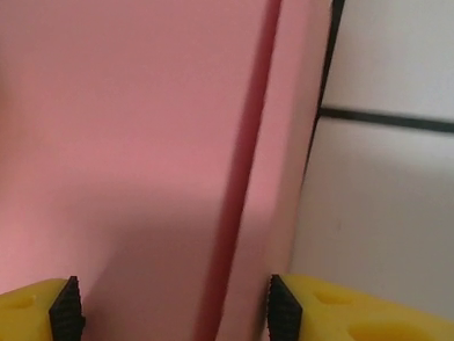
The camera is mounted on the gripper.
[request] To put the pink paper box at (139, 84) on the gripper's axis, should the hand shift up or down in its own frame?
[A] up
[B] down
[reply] A
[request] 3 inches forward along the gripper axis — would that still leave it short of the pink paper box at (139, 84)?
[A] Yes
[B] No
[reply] B
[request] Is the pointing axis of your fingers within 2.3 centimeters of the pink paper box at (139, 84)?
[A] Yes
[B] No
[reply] B
